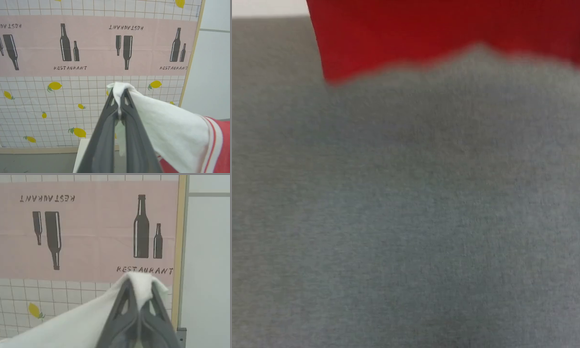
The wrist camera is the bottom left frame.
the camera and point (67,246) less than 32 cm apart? No
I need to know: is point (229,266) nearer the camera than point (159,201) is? No
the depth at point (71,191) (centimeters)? Around 59.8 cm
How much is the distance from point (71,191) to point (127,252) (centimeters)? Around 21.7 cm
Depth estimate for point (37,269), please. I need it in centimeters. Around 67.4 cm
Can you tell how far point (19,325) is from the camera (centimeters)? Around 73.7 cm
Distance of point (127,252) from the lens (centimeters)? Around 60.6 cm
